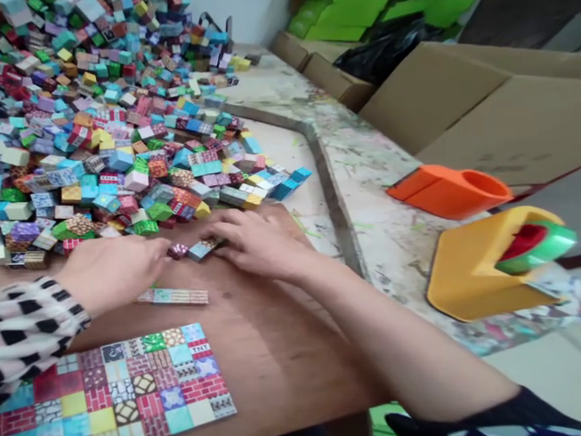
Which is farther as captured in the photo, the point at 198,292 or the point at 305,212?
the point at 305,212

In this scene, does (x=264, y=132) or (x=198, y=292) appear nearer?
(x=198, y=292)

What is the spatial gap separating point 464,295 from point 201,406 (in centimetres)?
35.0

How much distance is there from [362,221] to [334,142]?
0.28 metres

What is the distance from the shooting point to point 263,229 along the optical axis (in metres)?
0.31

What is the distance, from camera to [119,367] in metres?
0.21

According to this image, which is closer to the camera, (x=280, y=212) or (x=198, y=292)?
(x=198, y=292)

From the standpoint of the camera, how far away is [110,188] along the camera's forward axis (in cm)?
28.2

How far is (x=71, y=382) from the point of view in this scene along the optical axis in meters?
0.18

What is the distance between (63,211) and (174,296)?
0.593ft

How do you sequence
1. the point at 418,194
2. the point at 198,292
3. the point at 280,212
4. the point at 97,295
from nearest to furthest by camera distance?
the point at 97,295, the point at 198,292, the point at 280,212, the point at 418,194

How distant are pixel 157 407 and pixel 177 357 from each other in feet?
0.18

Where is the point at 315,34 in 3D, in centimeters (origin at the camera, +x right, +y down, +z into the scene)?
(5.7, -75.1, 103.2)

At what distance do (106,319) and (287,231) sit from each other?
0.960 feet

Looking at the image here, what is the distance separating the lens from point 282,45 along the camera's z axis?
1048 mm

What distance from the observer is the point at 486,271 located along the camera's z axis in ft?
1.48

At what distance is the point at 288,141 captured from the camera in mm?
643

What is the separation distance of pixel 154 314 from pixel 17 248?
0.597 ft

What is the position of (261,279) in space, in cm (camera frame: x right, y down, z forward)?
(-3.3, 10.2, 36.2)

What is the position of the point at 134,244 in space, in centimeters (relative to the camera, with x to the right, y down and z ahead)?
(-12.9, 3.0, 21.7)

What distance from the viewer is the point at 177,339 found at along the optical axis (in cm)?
25.1

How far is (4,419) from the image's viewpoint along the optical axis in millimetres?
143

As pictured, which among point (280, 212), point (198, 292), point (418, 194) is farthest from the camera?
point (418, 194)
